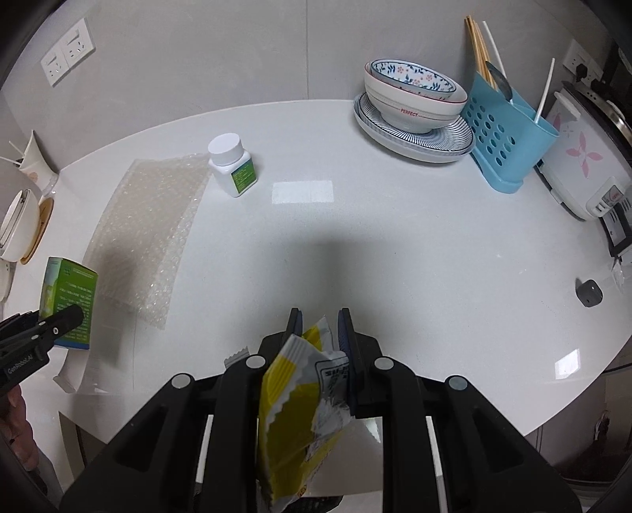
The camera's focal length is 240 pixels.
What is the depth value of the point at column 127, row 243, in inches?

9.5 inches.

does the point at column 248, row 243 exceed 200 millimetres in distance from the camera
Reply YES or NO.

YES.

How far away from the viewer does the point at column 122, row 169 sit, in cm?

30.5 centimetres.

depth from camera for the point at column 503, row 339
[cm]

19.8 centimetres.

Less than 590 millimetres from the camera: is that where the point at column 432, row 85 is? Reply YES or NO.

YES.

